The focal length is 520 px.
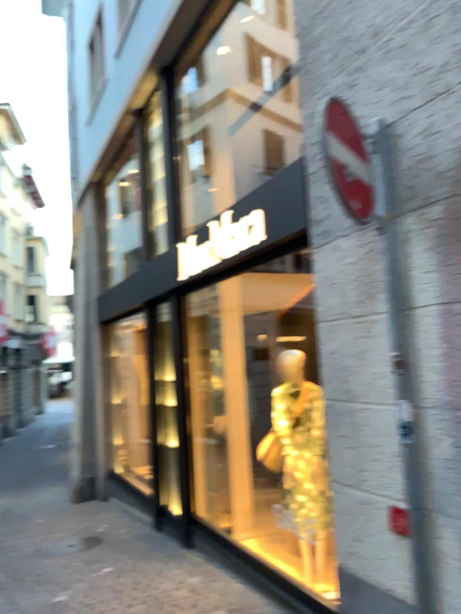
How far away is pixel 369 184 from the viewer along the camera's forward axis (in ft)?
8.09

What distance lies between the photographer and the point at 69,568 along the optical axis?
15.1 feet

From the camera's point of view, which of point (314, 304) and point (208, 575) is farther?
point (208, 575)

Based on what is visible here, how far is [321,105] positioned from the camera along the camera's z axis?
2840 millimetres

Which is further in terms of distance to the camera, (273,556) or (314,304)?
(273,556)

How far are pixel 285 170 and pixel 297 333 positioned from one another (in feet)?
5.47

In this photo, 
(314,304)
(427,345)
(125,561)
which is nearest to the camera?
(427,345)

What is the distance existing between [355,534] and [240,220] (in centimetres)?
218

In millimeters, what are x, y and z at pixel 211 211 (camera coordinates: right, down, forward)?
(-168, -826, 4777)

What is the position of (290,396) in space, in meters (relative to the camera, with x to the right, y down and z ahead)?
(0.52, 0.82, 4.44)

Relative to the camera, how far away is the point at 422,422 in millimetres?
2230

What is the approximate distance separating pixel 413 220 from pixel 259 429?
2.95 m

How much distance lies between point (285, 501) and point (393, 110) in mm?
3160

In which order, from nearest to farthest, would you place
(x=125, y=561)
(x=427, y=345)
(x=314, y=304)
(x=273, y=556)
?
(x=427, y=345) → (x=314, y=304) → (x=273, y=556) → (x=125, y=561)

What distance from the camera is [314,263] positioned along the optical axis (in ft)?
9.69

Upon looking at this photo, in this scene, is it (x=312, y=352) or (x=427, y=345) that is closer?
(x=427, y=345)

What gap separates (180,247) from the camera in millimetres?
4879

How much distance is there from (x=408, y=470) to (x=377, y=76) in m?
1.84

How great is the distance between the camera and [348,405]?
2.69 metres

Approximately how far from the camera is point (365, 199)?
232cm

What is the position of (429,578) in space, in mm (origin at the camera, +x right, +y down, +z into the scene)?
(862, 1196, 2223)

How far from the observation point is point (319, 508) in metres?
2.91

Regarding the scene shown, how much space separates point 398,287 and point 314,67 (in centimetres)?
143
